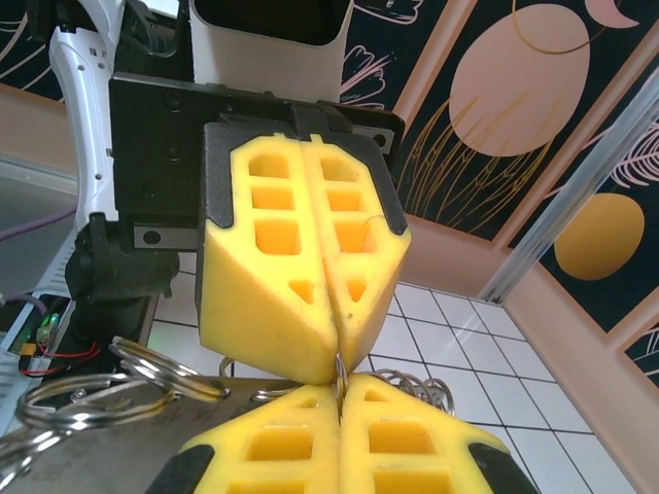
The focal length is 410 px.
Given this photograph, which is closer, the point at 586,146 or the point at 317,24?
the point at 317,24

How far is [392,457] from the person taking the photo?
6.0 cm

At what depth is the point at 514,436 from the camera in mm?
579

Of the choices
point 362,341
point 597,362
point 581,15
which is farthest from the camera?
point 597,362

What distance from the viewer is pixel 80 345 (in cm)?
40.9

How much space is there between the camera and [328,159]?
4.43 inches

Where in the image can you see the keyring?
(339, 372)

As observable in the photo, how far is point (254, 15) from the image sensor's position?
0.394 feet

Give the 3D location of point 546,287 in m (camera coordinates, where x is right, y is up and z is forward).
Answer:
(0.464, -0.078, 0.864)

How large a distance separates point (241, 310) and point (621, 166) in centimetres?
91.2

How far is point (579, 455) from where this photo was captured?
603mm

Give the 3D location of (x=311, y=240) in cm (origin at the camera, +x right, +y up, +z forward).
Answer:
(-0.4, 0.2, 9.3)

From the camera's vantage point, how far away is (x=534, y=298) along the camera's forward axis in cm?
88.1

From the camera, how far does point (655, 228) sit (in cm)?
69.2

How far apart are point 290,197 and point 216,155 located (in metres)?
0.02

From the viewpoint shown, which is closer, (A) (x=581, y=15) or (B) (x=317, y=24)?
(B) (x=317, y=24)

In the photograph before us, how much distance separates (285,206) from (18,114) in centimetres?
67.3

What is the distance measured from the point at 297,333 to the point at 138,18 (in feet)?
0.84
